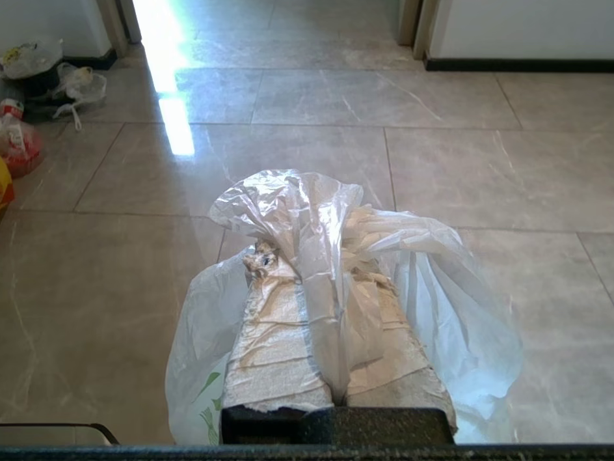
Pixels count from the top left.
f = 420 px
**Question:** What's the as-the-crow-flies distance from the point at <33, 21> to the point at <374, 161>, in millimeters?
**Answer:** 1283

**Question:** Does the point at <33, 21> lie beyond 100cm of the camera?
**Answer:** yes

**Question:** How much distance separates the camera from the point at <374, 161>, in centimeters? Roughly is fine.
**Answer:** 122

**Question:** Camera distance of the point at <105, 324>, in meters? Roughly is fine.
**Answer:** 0.84

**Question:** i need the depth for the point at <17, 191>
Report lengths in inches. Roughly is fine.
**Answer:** 44

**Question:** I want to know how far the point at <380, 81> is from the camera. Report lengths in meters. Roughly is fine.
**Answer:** 1.54

